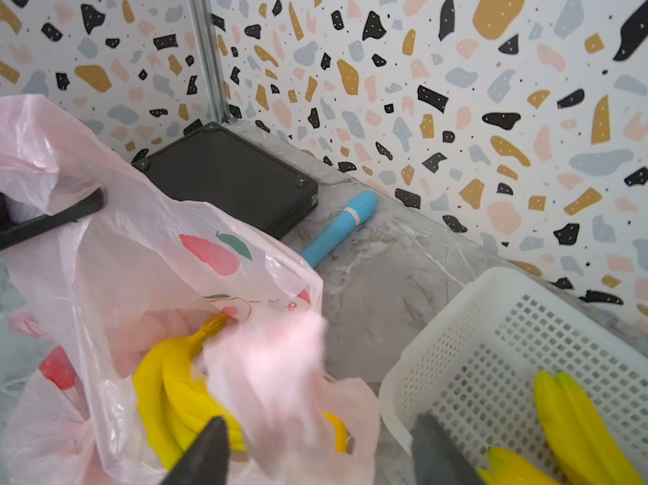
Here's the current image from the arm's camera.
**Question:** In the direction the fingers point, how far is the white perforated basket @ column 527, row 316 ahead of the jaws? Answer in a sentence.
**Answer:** To be level with the white perforated basket @ column 527, row 316, the gripper must still advance 29 cm.

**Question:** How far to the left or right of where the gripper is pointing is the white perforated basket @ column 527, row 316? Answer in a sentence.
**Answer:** Relative to the jaws, the side-to-side position of the white perforated basket @ column 527, row 316 is 26 cm to the right.

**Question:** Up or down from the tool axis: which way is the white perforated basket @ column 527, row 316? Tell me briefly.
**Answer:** It's down.

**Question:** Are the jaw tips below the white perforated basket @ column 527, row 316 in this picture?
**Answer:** Yes.

